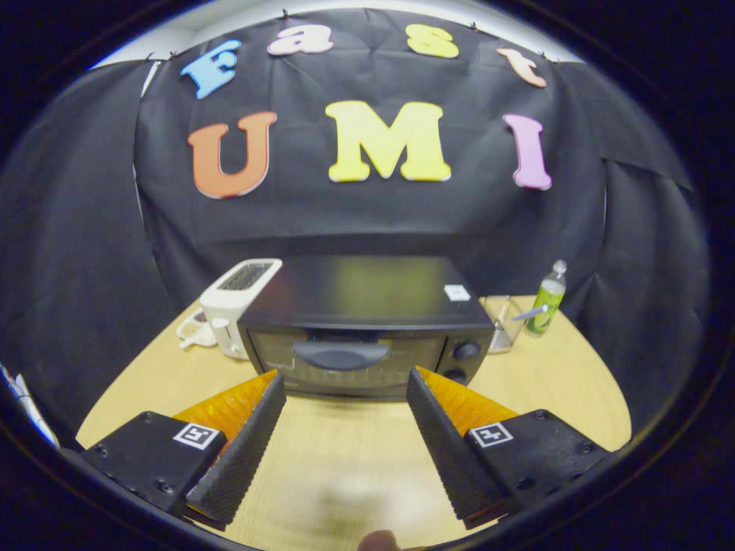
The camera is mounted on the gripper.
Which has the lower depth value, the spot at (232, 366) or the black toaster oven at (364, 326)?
Between the spot at (232, 366) and the black toaster oven at (364, 326), the lens is nearest to the black toaster oven at (364, 326).
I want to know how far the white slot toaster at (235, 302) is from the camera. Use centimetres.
In this image, the depth of the white slot toaster at (235, 302) is roughly 36.6 centimetres.
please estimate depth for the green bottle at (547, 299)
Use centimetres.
The estimated depth of the green bottle at (547, 299) from the camera is 45.1 centimetres.
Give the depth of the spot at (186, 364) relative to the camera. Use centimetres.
The depth of the spot at (186, 364) is 38.0 centimetres.
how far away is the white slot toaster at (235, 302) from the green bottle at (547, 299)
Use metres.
Between the green bottle at (547, 299) and the white slot toaster at (235, 302), the distance is 0.639 metres.
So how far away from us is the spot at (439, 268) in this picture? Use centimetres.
The spot at (439, 268) appears at a camera distance of 43.0 centimetres.
